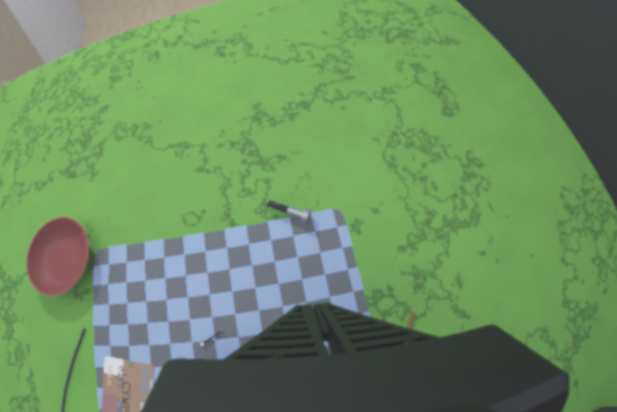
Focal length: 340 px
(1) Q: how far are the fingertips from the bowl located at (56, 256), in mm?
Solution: 320
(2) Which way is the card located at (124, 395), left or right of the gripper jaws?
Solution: left
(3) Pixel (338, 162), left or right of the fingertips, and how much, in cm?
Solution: 6.0 right
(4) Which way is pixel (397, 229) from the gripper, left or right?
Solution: right
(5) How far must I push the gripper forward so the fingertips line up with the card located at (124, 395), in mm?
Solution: 115
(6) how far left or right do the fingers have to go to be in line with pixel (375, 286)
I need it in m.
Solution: 0.082 right
